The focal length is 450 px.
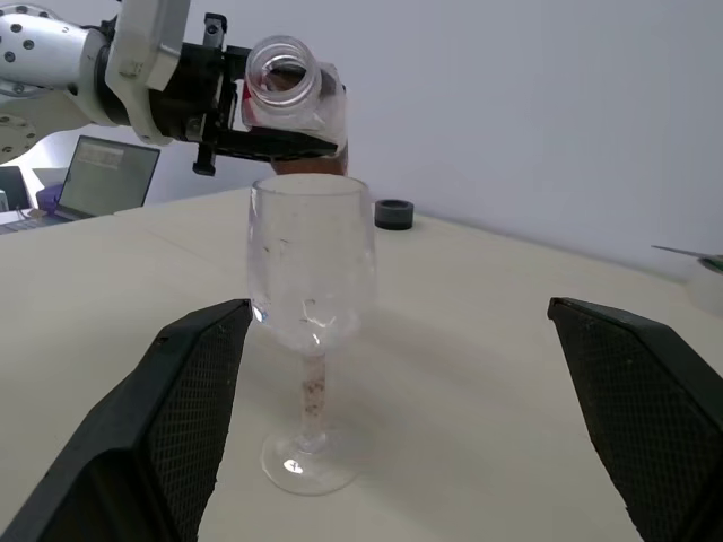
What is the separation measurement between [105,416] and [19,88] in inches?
10.75

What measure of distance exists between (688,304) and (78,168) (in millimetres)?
1242

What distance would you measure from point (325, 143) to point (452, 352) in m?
0.225

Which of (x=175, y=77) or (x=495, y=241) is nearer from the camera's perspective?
(x=175, y=77)

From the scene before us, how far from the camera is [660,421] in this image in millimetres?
67

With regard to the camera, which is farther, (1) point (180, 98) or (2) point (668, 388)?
(1) point (180, 98)

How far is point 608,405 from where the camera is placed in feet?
0.263

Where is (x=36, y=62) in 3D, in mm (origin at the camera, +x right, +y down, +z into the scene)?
(-176, -115, 243)

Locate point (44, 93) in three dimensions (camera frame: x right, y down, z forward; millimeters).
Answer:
(-176, -101, 250)

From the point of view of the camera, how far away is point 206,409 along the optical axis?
7.5 centimetres

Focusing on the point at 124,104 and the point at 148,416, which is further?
the point at 124,104

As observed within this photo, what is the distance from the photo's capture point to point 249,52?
265 millimetres

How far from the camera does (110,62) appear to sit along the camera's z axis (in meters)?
0.209

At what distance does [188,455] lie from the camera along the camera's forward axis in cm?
6.8

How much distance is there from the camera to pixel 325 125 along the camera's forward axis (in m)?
0.268

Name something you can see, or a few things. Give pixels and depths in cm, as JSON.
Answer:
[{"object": "black cap", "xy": [393, 212], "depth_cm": 69.0}]

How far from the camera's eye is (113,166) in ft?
3.391

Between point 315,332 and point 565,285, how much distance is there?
1.470 feet
